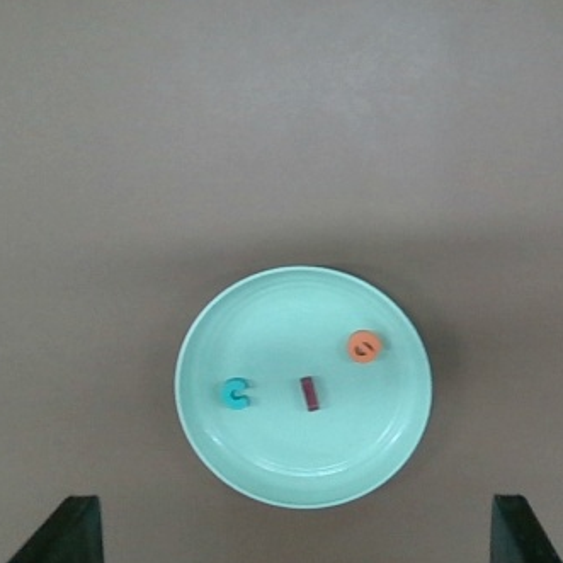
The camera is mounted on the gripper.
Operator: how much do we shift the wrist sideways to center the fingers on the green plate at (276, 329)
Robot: 4.1 cm left.
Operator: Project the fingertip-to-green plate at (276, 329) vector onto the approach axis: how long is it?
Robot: Roughly 35.6 cm.
